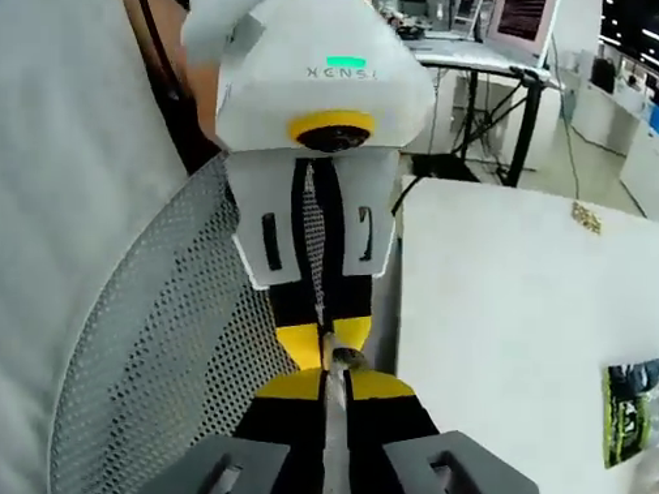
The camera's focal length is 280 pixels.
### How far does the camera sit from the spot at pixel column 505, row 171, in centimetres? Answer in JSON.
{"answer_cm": 158.5}

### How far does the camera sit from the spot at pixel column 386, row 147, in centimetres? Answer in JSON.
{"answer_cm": 12.3}

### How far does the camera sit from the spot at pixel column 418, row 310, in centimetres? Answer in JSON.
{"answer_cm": 24.5}

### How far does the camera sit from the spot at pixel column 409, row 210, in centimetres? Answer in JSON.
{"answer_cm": 33.8}

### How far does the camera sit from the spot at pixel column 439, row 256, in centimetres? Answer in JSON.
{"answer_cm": 28.6}

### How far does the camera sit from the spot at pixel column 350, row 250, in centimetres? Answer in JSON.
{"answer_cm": 13.6}

